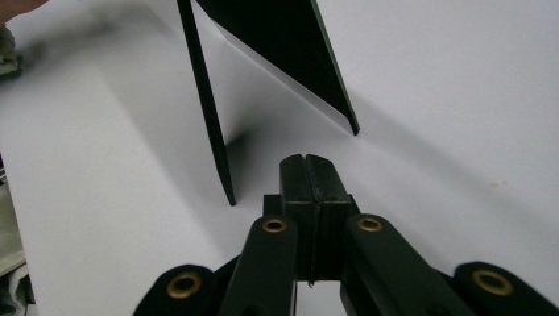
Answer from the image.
Query: Tell me the distance from the viewpoint to the surface at <425, 146>.
[a] 17.6 centimeters [b] 37.8 centimeters [c] 8.2 centimeters [d] 80.9 centimeters
Result: [a] 17.6 centimeters
Query: Work out how far the surface at <181, 78> is from the camera's viewpoint.
[a] 11.9 centimeters [b] 17.1 centimeters [c] 24.7 centimeters [d] 35.7 centimeters
Result: [c] 24.7 centimeters
Query: What is the Euclidean distance between the surface at <129, 91> and the surface at <434, 296>?
[a] 27.1 centimeters [b] 40.8 centimeters
Result: [a] 27.1 centimeters
Query: Need depth of the surface at <434, 296> from the camera.
[a] 4.9 centimeters [b] 9.5 centimeters
Result: [a] 4.9 centimeters
